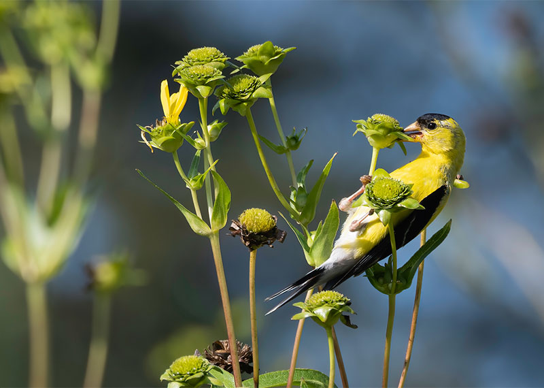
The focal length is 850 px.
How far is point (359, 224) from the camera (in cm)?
37.2
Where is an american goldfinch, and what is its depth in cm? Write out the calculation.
Location: (406, 223)
Endpoints: (269, 313), (462, 132)
Span in the image = √((462 - 269)² + (313 - 132)²) = 265 px
Actual span ≈ 11.8 cm
Depth = focal length × actual span / span in the image = 850 × 11.8 / 265 = 37.8 cm
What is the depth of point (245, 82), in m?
0.281
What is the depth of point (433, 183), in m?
0.389
